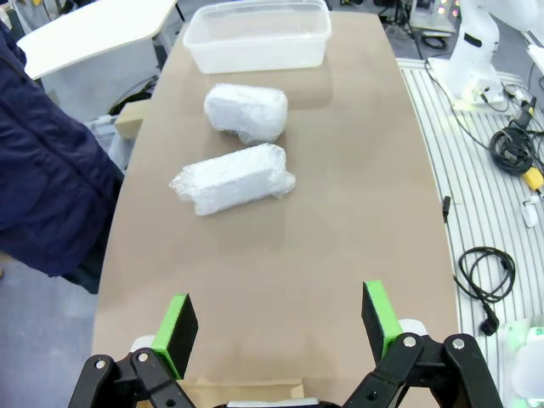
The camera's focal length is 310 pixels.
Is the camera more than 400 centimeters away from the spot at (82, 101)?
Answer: nope
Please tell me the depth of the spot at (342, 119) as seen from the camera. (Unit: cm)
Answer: 58.7 centimeters
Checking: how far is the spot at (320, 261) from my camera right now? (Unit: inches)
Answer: 18.4 inches
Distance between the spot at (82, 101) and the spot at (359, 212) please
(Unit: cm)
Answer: 251.6 centimeters
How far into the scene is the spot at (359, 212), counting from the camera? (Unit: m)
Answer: 0.496 meters
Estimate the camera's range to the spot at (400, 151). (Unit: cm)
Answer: 54.4 centimeters
